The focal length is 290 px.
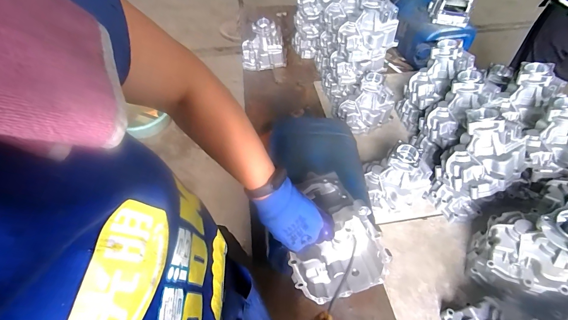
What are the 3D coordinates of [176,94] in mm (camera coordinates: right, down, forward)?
(-122, -74, 324)

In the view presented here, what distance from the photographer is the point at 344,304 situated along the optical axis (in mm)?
799

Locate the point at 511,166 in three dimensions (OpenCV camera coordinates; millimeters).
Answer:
(669, 20, 842)

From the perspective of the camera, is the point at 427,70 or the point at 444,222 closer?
the point at 444,222

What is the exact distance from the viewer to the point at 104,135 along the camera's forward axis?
0.15m

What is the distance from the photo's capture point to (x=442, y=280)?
0.82 metres

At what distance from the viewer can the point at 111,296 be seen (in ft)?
0.50

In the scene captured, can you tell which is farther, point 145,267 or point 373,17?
point 373,17

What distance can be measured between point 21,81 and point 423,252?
3.254ft

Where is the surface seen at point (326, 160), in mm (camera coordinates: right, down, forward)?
(125, 1, 852)

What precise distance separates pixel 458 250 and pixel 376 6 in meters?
0.88

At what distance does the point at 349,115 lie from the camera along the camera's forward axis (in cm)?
119.1

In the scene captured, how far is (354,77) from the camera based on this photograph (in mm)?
1238

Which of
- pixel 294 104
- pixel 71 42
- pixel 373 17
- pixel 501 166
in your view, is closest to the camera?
pixel 71 42

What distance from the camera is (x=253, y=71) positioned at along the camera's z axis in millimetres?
1525

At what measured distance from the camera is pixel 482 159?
0.85 meters

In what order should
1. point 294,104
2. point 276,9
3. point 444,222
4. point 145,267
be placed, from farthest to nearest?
point 276,9 → point 294,104 → point 444,222 → point 145,267

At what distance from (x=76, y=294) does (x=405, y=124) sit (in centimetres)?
128.0

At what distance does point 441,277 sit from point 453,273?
37 mm

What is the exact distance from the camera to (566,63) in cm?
125.9

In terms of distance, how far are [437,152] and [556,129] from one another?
32.9 centimetres

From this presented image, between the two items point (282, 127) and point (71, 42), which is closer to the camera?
point (71, 42)

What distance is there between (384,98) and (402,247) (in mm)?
590
